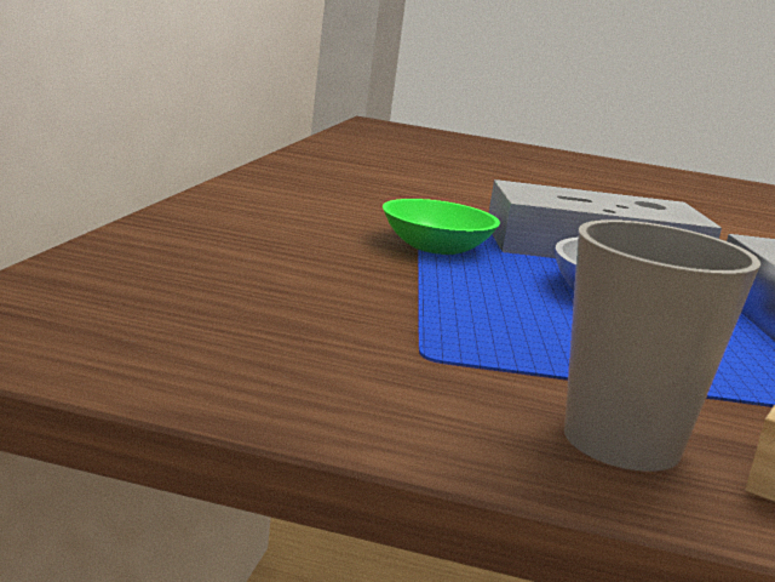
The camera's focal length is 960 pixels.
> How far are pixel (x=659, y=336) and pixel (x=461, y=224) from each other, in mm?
333 mm
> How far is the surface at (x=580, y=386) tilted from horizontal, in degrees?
83 degrees
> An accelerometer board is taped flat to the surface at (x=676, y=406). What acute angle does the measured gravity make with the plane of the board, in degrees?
7 degrees
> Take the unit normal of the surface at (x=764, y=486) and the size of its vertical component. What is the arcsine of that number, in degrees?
0 degrees
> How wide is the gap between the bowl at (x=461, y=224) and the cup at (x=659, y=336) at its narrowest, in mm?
209 mm
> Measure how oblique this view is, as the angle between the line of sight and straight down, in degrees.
72 degrees
